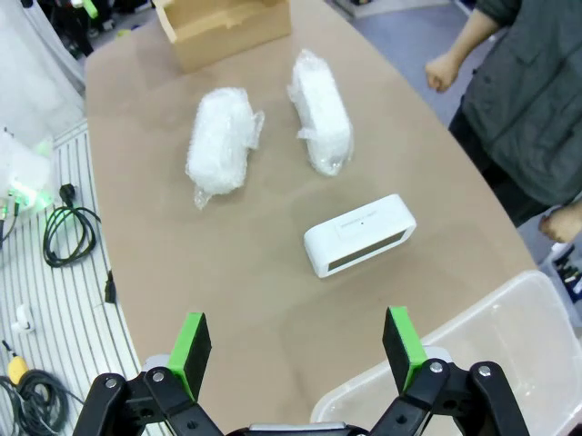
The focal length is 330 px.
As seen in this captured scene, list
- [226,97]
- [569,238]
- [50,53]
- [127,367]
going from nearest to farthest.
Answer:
[226,97] → [127,367] → [569,238] → [50,53]

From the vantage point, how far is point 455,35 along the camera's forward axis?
77.56 inches

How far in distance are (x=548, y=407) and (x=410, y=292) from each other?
0.268m

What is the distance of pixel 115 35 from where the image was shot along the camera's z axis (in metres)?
2.047

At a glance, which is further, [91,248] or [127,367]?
[91,248]

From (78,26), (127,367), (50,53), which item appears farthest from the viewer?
(78,26)

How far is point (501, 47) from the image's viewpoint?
48.5 cm

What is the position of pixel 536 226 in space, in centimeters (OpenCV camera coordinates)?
(123.8, 0.8, 136.1)

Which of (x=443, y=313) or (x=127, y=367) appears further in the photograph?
(x=127, y=367)

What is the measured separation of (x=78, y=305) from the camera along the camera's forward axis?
572 millimetres

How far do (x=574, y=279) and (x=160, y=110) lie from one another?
72.67 inches

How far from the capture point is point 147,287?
0.445 meters

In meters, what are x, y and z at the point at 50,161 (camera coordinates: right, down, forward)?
(-0.639, -0.169, 0.703)

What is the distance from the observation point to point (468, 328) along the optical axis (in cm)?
39.7

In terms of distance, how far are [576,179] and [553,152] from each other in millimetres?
79

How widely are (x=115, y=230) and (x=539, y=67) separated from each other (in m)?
0.772

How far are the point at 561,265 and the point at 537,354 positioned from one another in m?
1.322

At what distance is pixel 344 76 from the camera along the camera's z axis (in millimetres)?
570

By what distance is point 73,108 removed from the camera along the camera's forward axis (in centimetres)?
154.0

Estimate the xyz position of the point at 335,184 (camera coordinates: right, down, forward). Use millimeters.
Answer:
(64, -60, 488)

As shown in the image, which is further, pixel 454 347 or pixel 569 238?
pixel 569 238

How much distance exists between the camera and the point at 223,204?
486 mm

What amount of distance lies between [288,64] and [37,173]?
0.662m
